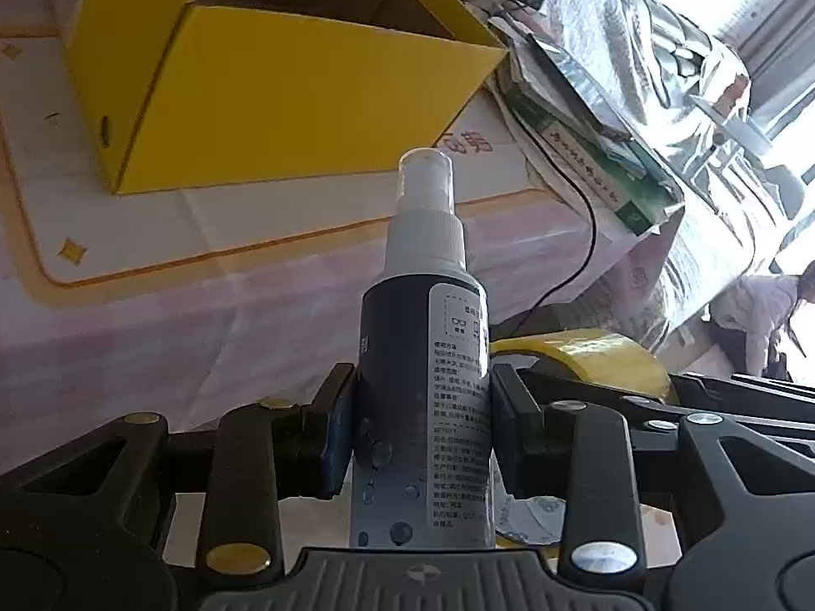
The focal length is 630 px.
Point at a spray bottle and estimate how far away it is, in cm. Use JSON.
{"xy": [422, 396], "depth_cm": 12.5}
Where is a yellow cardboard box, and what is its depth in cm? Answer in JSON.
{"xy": [250, 28], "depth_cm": 26.2}
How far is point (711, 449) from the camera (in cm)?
8.0
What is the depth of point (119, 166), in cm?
28.5
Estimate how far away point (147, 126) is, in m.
0.27
